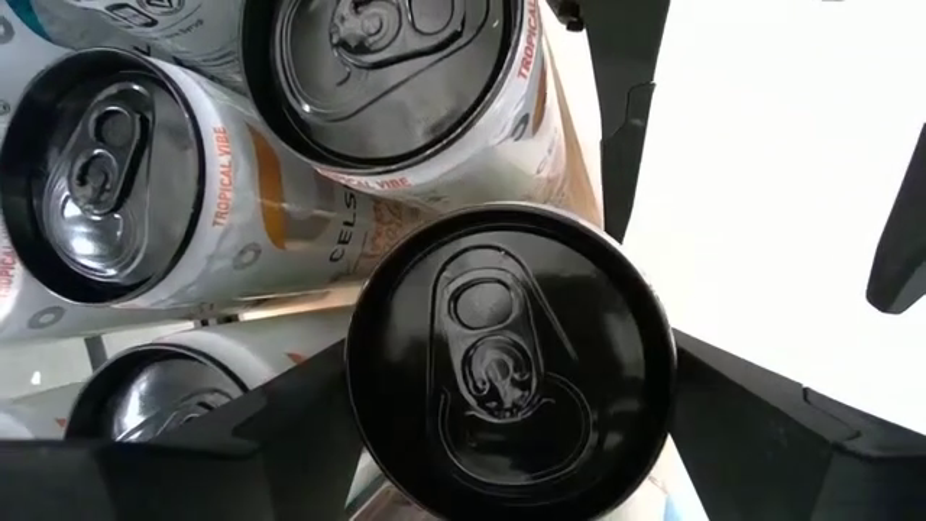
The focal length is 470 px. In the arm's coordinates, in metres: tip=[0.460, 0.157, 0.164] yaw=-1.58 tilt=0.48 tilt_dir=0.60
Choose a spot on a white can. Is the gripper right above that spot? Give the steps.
White can: pixel (510, 361)
Where the gripper would land: (510, 346)
Gap right in the image ≈ 0.006 m
Gap up in the image ≈ 0.001 m
Image right, in the arm's axes = (cos(yaw), sin(yaw)) = (cos(-1.58), sin(-1.58)) = (-0.009, -1.000)
Image up, in the arm's axes = (-sin(yaw), cos(yaw)) = (1.000, -0.009)
Move = gap right × image right + gap up × image up = 0.006 × (-0.009, -1.000) + 0.001 × (1.000, -0.009) = (0.001, -0.006) m
New position = tip + move = (0.460, 0.157) + (0.001, -0.006) = (0.461, 0.151) m
Length of the move = √(0.001² + (-0.006)²) = 0.006 m
Lined up (within 0.02 m)? 0.006 < 0.02, so yes
